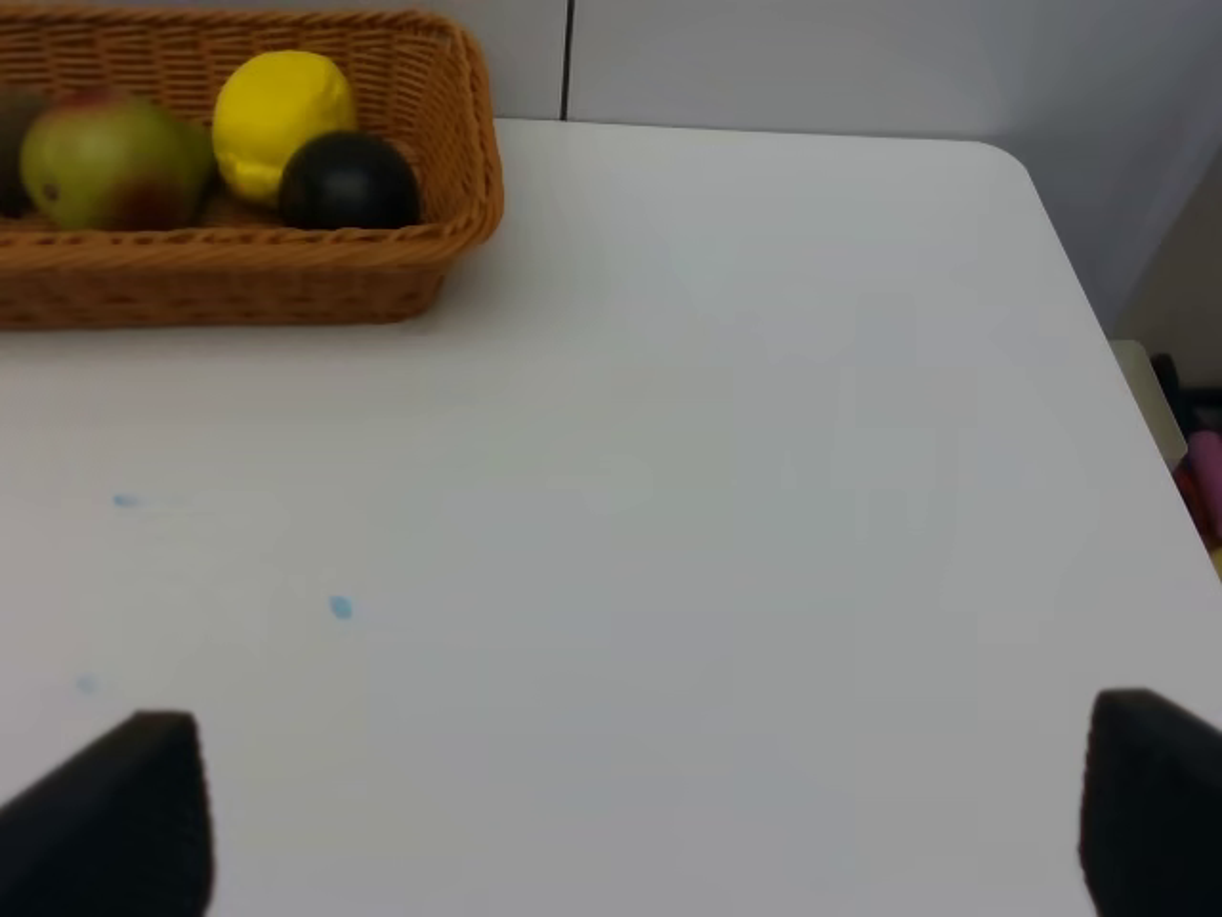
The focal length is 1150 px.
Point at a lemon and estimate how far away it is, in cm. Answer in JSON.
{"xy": [287, 96], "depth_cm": 53.6}
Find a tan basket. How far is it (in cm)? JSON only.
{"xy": [239, 268], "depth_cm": 47.8}
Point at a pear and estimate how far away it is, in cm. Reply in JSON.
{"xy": [111, 161], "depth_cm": 49.6}
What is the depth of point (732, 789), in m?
0.41
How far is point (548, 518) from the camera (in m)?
0.48
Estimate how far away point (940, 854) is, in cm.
39.6
